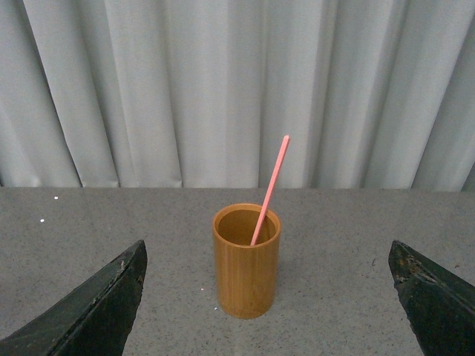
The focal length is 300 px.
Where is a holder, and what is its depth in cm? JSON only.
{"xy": [246, 263], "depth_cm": 33.2}
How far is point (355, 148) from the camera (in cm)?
62.7
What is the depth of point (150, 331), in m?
0.370
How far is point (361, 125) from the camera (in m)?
0.598
